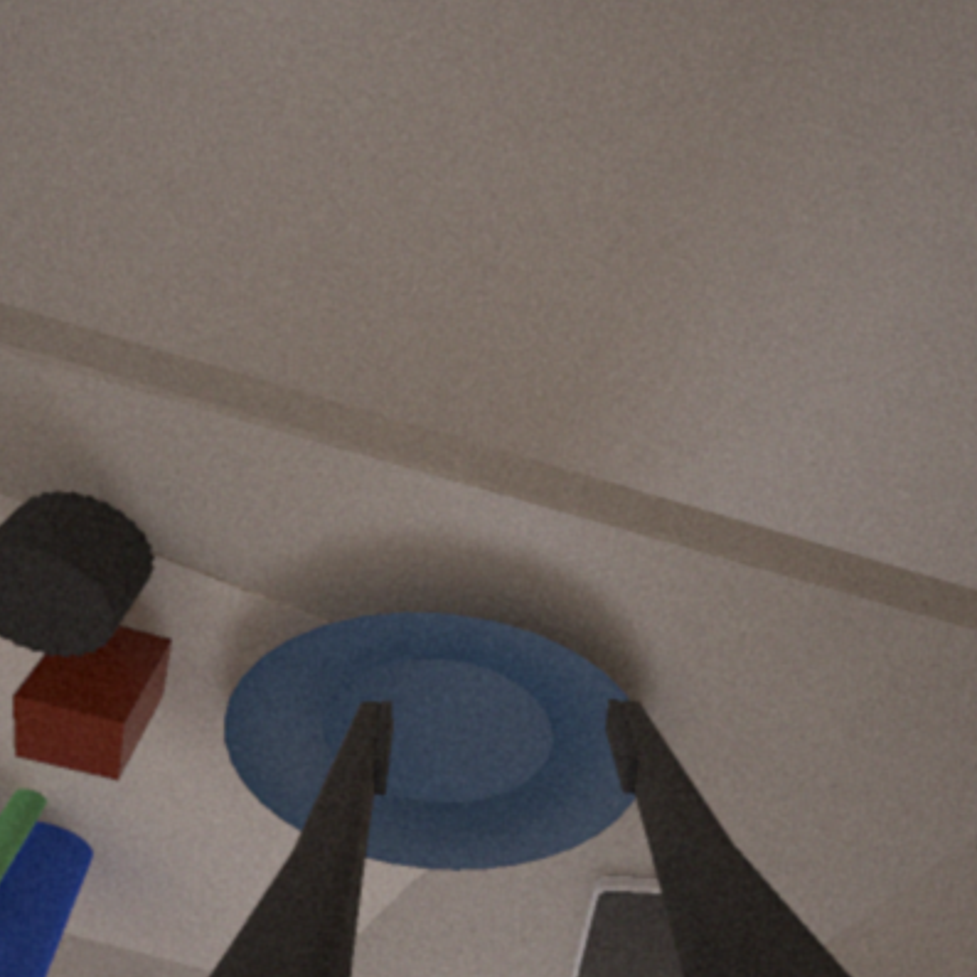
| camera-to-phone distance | 389 mm. |
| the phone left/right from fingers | 90 mm to the right. |
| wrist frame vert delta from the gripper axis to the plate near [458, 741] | 127 mm down. |
